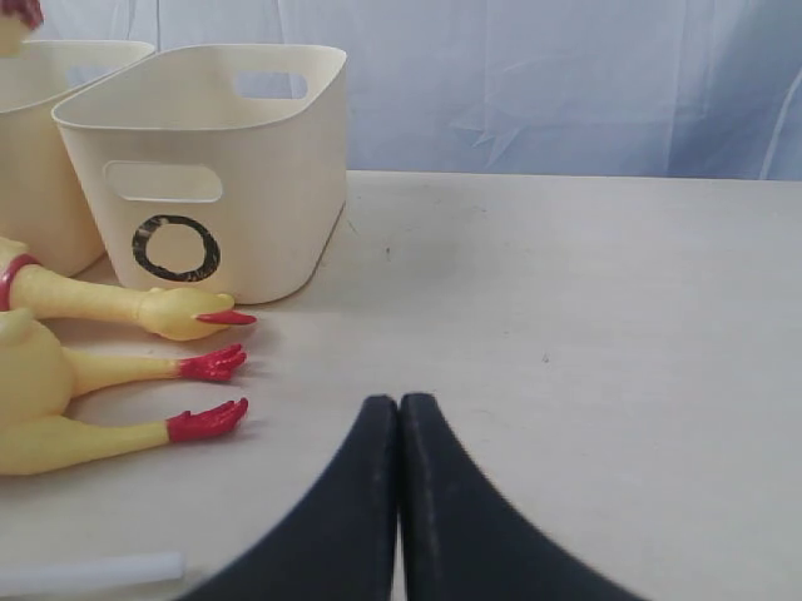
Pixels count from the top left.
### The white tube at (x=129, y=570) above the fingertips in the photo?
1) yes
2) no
2

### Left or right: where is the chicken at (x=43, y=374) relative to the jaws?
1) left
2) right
1

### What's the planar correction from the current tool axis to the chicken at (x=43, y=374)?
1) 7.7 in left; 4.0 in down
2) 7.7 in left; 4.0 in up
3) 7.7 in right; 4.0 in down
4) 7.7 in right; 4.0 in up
1

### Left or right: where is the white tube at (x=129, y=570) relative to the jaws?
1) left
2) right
1

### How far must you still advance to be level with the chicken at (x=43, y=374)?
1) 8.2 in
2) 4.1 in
1

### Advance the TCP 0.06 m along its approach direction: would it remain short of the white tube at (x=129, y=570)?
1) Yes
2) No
1

